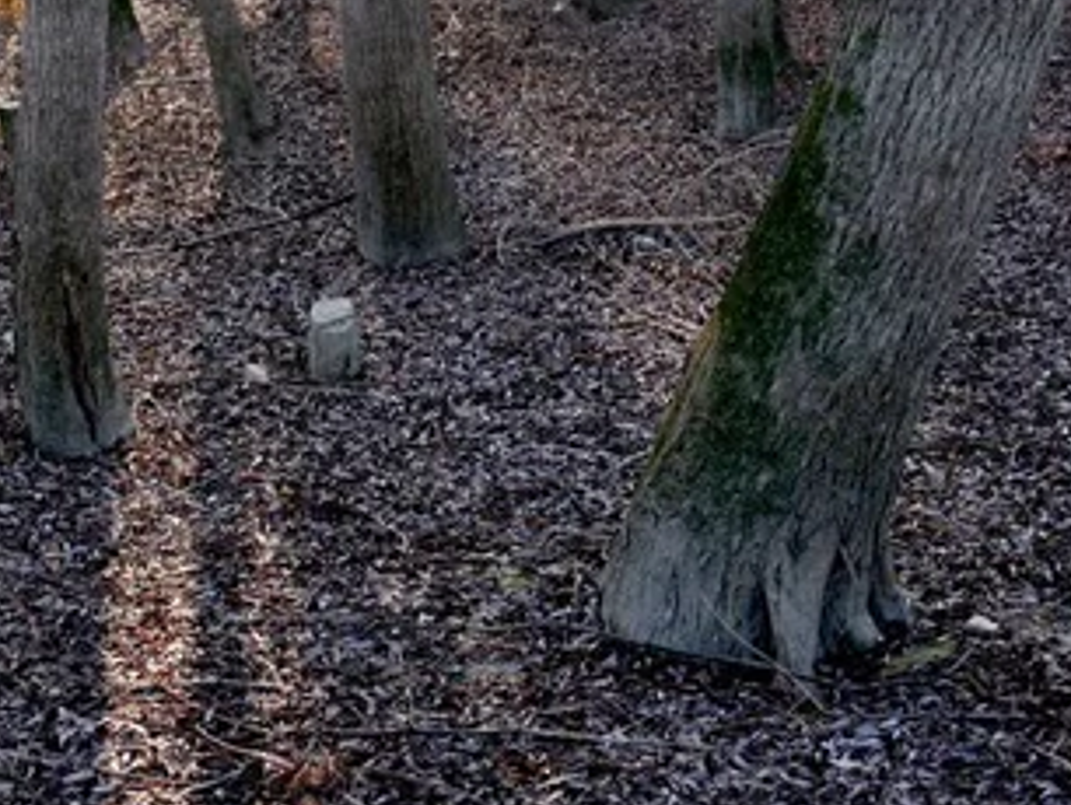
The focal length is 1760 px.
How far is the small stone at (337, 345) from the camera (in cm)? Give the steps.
Endpoints: (334, 297), (334, 383)
True span ≈ 29.9 cm
Span in pixels = 383 − 297 = 86 px
Depth = focal length × true span / span in pixels = 1760 × 29.9 / 86 = 611.9 cm
